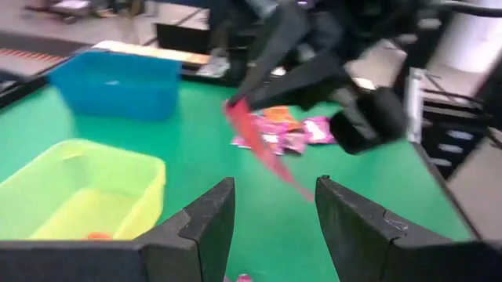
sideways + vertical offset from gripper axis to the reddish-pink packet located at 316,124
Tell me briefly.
It's 10.7 cm right and 7.4 cm down.

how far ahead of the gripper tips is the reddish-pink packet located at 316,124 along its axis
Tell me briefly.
Approx. 36.3 cm.

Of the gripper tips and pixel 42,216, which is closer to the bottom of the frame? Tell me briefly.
Pixel 42,216 is nearer the bottom of the frame than the gripper tips.

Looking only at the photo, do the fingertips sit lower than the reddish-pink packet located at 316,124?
Yes.

